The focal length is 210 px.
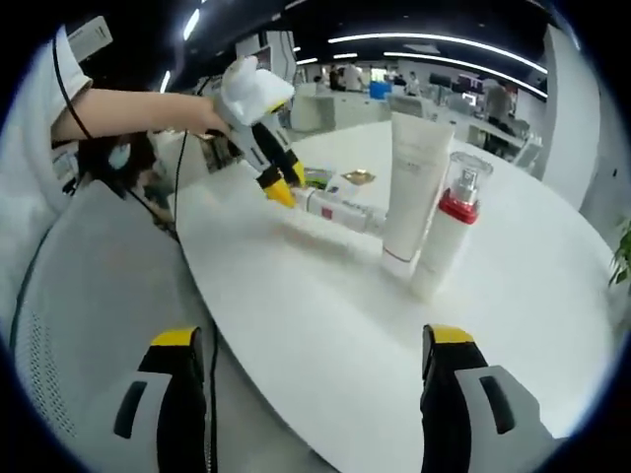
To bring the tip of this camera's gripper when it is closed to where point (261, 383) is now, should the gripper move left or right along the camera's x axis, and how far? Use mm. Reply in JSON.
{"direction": "left", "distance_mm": 61}

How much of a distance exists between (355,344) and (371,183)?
0.35 metres

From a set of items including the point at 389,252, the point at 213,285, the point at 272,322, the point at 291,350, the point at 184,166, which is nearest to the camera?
the point at 291,350

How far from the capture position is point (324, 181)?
1.491ft

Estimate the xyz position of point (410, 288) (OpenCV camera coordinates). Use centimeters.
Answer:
(12.3, 6.3, 23.6)

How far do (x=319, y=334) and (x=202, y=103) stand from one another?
0.31 meters

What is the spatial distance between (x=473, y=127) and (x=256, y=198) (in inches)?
95.97

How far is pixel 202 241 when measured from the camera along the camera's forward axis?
335mm

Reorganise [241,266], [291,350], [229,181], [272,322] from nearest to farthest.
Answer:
[291,350] → [272,322] → [241,266] → [229,181]

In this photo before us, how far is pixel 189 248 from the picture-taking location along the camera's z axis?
0.32 metres

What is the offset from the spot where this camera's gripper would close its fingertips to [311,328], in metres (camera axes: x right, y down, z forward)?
(-0.012, 0.044, 0.084)

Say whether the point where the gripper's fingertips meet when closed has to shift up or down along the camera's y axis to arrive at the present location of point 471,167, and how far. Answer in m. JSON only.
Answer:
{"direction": "up", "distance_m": 0.111}

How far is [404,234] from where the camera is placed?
8.25 inches

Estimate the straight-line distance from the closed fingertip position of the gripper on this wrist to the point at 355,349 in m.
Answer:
0.09

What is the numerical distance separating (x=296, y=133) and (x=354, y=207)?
367.0cm

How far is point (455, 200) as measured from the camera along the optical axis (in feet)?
0.47

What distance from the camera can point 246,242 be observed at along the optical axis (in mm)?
324

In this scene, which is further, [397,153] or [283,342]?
[283,342]

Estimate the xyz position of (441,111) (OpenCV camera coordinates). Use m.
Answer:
(1.438, -1.402, 1.688)

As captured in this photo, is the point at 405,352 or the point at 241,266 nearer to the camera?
the point at 405,352

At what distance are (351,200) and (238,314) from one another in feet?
0.93

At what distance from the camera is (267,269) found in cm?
28.1

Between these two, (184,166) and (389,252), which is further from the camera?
(184,166)

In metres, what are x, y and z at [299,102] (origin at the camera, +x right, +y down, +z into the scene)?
(-0.222, -2.316, 3.060)

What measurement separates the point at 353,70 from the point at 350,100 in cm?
228.4

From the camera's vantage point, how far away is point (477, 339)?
16.6 centimetres

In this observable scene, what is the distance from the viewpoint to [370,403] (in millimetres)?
144
